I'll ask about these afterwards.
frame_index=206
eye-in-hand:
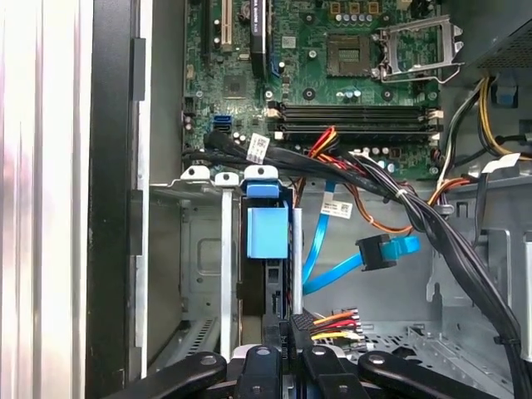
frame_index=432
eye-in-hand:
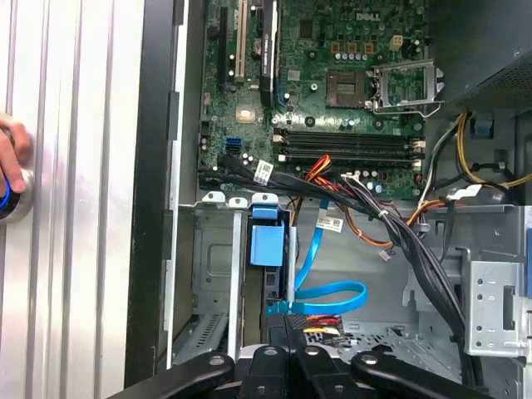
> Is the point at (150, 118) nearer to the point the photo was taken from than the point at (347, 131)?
Yep.
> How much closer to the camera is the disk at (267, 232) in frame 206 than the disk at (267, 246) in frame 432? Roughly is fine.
5 centimeters.
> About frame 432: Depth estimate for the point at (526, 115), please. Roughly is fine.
36 centimeters.
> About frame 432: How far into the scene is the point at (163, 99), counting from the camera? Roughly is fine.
21 centimeters.
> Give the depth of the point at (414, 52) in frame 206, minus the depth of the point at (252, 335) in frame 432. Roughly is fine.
9 centimeters.
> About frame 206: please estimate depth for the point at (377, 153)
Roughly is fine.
30 centimeters.
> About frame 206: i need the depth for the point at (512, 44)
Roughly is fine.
25 centimeters.
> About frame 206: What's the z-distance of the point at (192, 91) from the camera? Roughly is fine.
32 centimeters.
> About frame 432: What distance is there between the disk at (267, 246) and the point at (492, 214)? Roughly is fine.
17 centimeters.
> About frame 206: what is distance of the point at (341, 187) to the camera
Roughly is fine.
29 centimeters.
